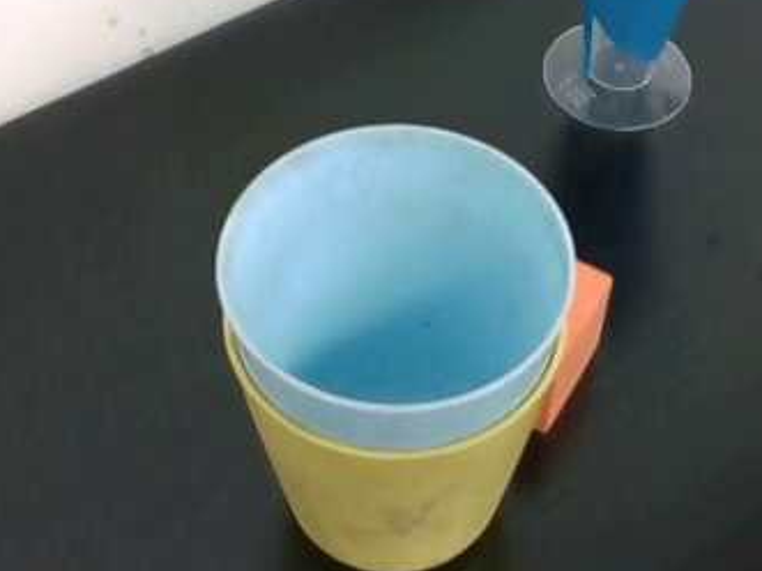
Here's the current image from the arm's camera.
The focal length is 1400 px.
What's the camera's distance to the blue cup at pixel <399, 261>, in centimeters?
Estimated at 34 centimeters.

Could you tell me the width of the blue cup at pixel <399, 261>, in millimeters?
Around 75 millimeters, I'd say.

